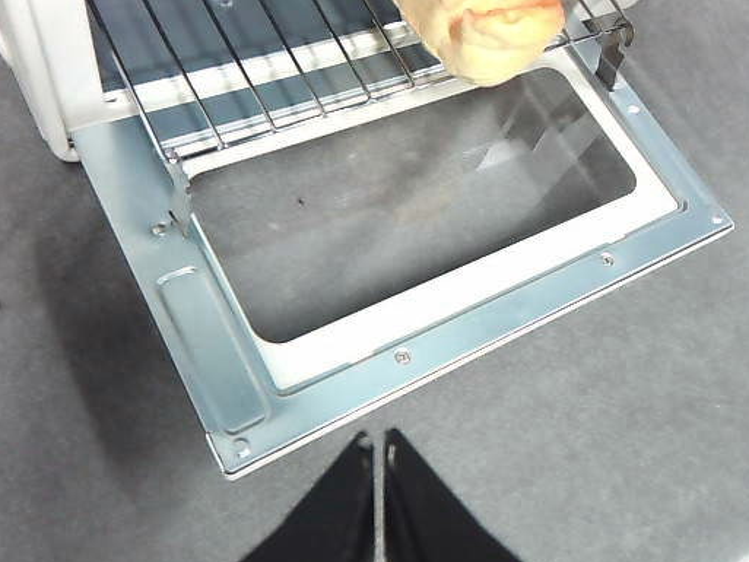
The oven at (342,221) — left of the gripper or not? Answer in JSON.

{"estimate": true}

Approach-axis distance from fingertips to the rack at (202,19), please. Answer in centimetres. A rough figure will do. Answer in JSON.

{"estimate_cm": 25}

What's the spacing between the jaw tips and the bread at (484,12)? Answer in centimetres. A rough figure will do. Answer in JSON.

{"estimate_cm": 21}

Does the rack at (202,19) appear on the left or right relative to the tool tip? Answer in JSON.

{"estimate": "left"}

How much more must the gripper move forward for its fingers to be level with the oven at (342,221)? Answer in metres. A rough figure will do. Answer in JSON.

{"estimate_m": 0.22}

